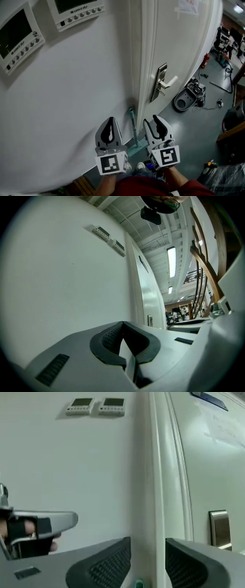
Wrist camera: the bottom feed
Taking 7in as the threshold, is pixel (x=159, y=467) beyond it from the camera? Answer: yes
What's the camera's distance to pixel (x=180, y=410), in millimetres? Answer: About 337mm.
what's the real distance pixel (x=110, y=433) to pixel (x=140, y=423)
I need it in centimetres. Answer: Straight line: 10.2cm.
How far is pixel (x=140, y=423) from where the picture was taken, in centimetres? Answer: 30.3cm from the camera.
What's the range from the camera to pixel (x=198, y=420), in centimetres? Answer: Estimated at 32.6cm.
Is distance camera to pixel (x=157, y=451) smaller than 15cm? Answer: no
